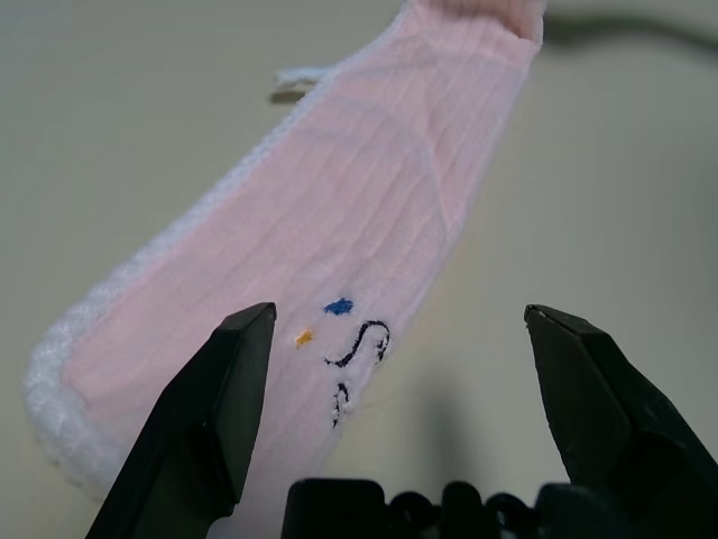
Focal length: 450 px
Input: Given pixel [436, 111] and pixel [682, 447], return the one closer to the camera.
Output: pixel [682, 447]
Input: Pixel [549, 268] to pixel [578, 253], how far (inches)? Number only.
Output: 0.8
Input: distance from camera to pixel [376, 216] (inches)? Number only.
Output: 8.5
